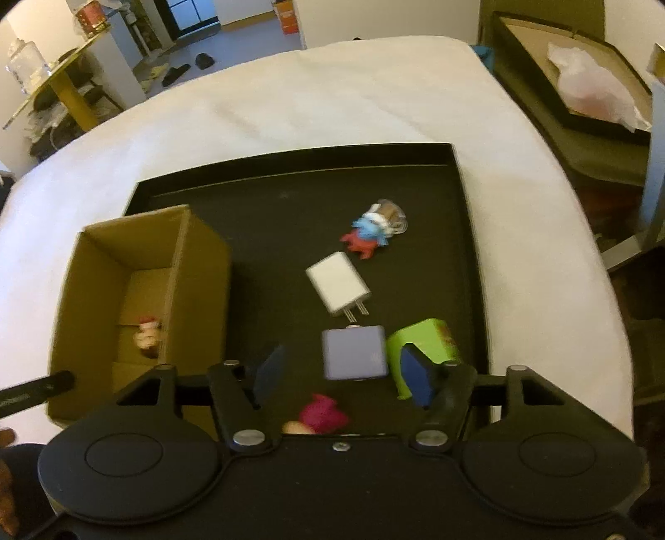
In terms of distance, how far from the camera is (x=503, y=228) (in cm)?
28.8

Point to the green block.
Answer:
[423,342]

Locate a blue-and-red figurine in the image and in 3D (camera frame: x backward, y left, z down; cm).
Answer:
(369,234), at (-28.5, -2.6, -3.8)

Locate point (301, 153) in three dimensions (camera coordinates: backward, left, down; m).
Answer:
(-0.327, 0.046, -0.136)

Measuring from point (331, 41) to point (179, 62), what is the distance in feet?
4.62

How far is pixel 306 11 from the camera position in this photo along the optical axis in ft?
3.49

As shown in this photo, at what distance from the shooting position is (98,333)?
0.25 meters

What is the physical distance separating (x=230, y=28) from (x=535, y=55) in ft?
8.53

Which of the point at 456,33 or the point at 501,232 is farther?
the point at 456,33

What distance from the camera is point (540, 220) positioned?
0.933 feet

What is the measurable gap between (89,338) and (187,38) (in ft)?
10.53

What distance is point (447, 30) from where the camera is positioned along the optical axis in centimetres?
115.5

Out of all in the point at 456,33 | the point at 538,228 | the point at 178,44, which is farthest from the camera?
the point at 178,44

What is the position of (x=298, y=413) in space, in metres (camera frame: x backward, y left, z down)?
(-0.242, 0.037, 0.117)

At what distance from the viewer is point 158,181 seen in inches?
13.97

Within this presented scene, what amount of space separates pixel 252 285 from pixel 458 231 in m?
0.21

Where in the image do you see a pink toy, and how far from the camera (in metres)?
(322, 418), 0.219 metres

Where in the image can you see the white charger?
(338, 283)

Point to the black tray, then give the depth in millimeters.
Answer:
(429, 222), 302 millimeters

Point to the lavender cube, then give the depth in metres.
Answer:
(353, 352), 0.221 metres

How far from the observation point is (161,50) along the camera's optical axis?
203.4 cm

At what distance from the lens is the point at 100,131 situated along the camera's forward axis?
1.865 feet
